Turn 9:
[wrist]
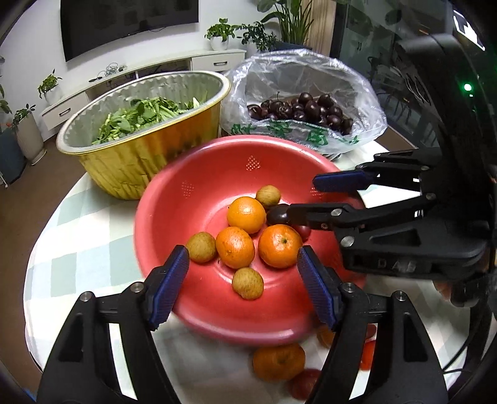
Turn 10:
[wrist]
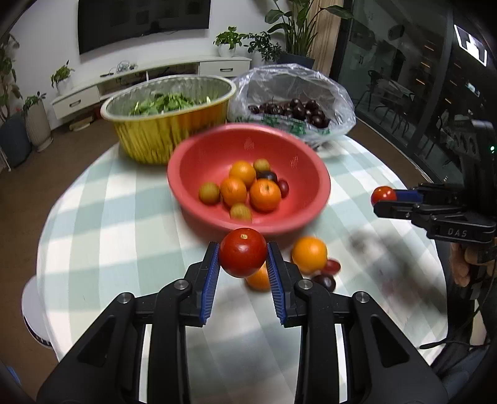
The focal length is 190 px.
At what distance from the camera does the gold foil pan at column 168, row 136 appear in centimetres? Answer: 24.9
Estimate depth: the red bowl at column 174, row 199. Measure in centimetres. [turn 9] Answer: 17.0
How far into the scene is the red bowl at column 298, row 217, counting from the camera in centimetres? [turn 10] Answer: 17.3
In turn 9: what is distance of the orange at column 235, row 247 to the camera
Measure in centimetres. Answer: 14.7
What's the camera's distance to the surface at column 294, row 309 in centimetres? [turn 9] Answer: 11.6
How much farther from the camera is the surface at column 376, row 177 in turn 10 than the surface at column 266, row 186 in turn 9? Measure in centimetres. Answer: 12.5
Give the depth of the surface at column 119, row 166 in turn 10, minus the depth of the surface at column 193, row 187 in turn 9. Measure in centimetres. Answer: 9.2
